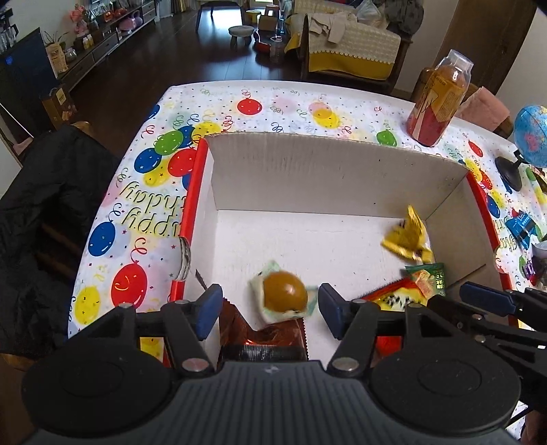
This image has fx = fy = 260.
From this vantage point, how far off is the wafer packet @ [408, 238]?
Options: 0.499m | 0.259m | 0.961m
0.259m
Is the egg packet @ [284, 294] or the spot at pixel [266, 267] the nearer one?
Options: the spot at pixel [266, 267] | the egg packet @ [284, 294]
the egg packet @ [284, 294]
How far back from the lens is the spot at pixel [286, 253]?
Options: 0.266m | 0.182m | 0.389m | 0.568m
0.266m
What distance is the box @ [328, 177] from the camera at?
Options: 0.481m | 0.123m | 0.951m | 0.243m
0.243m
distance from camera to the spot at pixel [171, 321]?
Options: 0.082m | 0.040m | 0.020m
0.082m
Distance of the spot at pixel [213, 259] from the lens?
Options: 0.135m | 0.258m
0.258m
